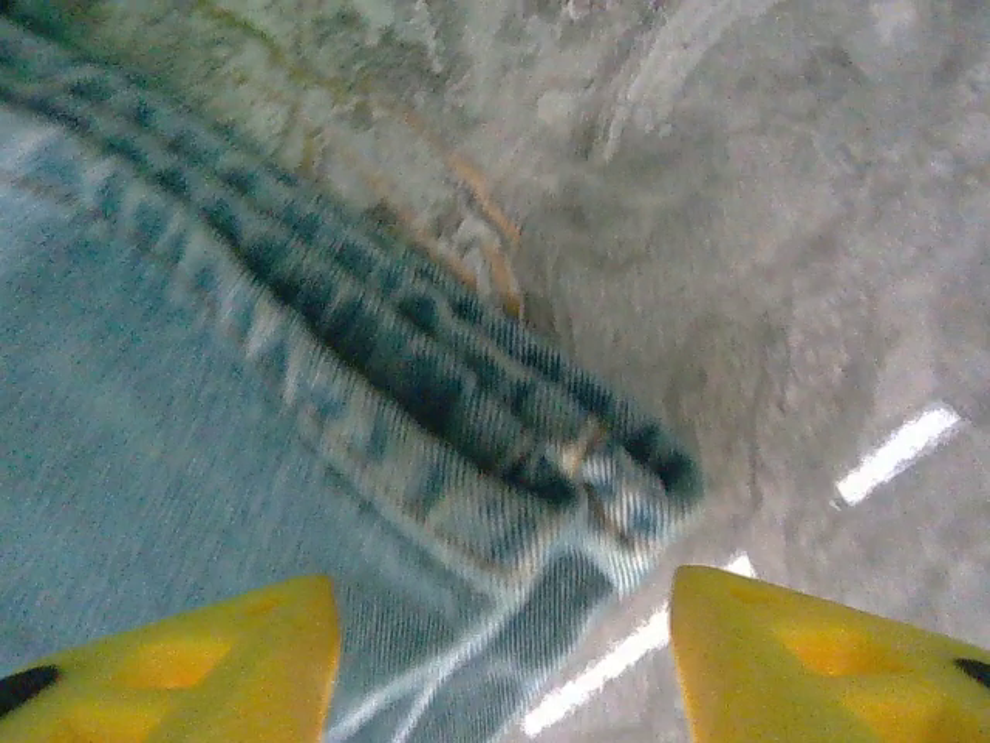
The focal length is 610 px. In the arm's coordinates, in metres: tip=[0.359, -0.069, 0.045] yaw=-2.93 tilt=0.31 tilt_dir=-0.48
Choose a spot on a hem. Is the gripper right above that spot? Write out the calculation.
Hem: at (511, 449)
Spot straight below the gripper: (511, 581)
Offset right in the image: about -0.001 m
Offset up in the image: about 0.021 m
Image right, in the arm's axes = (cos(yaw), sin(yaw)) = (cos(-2.93), sin(-2.93)) = (-0.978, -0.210)
Image up, in the arm's axes = (-sin(yaw), cos(yaw)) = (0.210, -0.978)
Move = offset right * image right + offset up * image up = -0.001 * (-0.978, -0.210) + 0.021 * (0.210, -0.978) = (0.005, -0.020) m
Target = tip + move = (0.359, -0.069) + (0.005, -0.020) = (0.364, -0.089) m
Distance to move = sqrt(0.005^2 + (-0.020)^2) = 0.021 m
Lined up (within 0.02 m)? 0.021 >= 0.02, so no
